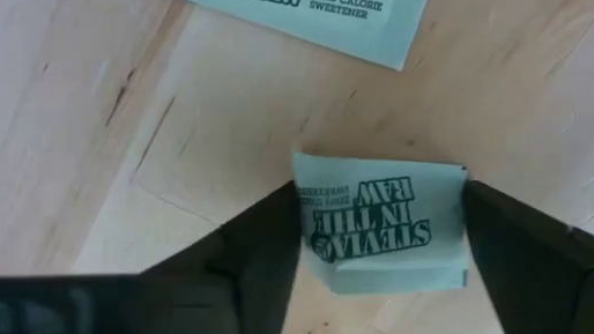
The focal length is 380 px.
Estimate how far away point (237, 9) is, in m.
0.096
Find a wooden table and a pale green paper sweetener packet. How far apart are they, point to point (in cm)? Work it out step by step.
Wooden table: at (68, 104), depth ≈ 10.3 cm
Pale green paper sweetener packet: at (381, 223), depth ≈ 9.8 cm
Gap in the image plane ≈ 9.2 cm
Depth gap = 10.3 - 9.8 = 0.5 cm
Straight-line distance = sqrt(gap in the image plane^2 + depth gap^2) = sqrt(9.2^2 + 0.5^2) = 9.2 cm
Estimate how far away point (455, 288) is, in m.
0.118
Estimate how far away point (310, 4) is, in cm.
9.5
